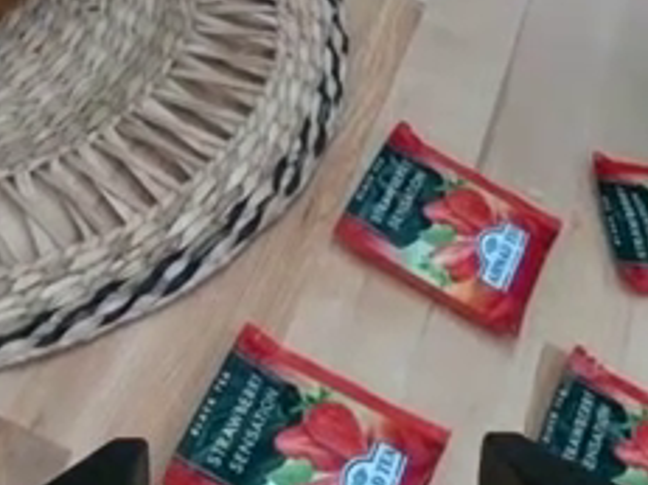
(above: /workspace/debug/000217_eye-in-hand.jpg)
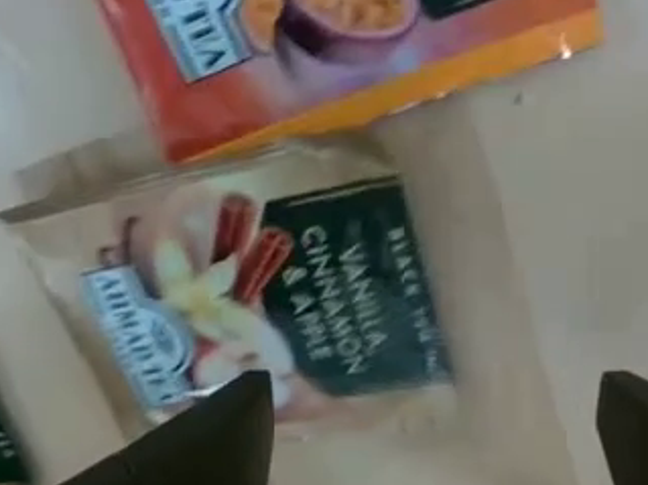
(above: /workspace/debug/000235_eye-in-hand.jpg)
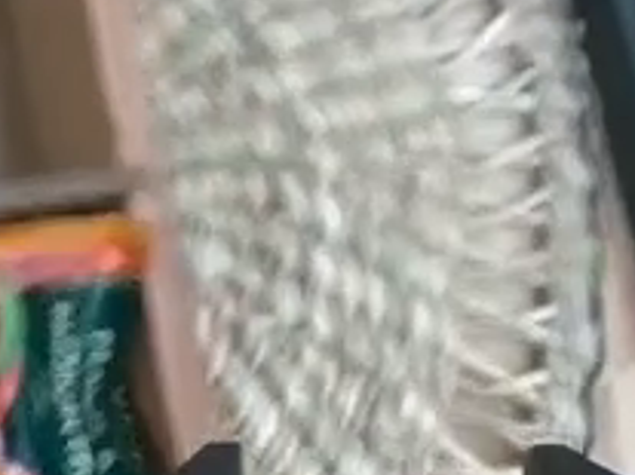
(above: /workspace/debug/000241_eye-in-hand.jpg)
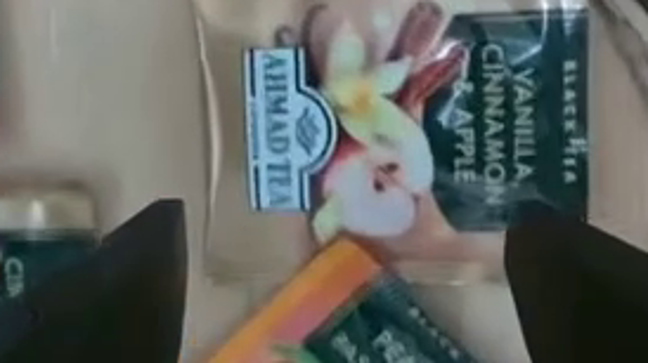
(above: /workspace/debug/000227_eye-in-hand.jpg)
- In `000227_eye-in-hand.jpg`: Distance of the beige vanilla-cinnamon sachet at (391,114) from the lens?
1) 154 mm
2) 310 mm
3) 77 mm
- 1
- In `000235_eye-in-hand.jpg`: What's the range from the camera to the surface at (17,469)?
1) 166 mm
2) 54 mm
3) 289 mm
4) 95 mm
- 1
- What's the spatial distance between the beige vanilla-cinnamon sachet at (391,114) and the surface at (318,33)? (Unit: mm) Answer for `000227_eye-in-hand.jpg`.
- 22 mm.
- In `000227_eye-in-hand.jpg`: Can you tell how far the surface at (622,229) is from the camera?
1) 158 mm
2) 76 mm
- 1
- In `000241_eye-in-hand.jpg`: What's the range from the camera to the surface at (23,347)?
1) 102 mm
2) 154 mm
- 2
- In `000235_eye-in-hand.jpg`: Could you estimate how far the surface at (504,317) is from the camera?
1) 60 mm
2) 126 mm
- 2
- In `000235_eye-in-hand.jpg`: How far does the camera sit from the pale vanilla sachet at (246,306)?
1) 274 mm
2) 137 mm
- 2
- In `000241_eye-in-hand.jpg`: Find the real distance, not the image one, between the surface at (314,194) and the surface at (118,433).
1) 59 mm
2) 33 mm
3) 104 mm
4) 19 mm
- 3
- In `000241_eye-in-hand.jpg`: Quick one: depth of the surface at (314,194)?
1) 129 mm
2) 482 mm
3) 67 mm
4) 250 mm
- 4
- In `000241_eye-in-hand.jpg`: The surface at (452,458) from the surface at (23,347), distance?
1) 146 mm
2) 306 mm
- 1
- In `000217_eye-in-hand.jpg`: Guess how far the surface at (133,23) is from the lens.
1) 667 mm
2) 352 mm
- 2
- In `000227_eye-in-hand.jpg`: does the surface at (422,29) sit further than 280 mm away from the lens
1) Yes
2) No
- 2
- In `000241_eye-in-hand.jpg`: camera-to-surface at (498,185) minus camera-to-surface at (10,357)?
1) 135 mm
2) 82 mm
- 1
